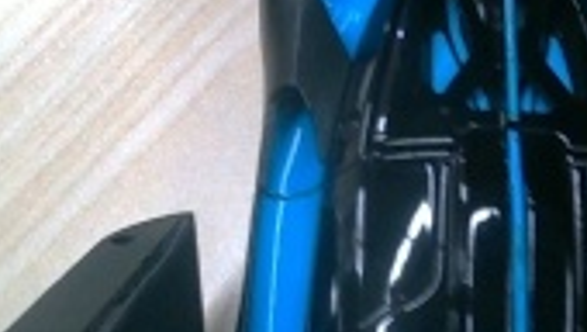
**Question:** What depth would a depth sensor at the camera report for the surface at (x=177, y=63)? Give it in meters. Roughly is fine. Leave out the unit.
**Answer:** 0.13

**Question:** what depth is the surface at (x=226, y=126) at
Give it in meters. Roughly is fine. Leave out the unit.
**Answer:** 0.13

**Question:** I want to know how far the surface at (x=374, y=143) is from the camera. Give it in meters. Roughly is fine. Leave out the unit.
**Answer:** 0.08

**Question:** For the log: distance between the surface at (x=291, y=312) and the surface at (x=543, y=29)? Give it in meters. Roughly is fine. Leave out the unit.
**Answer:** 0.04

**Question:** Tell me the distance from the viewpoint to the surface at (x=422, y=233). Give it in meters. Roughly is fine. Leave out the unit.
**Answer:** 0.08

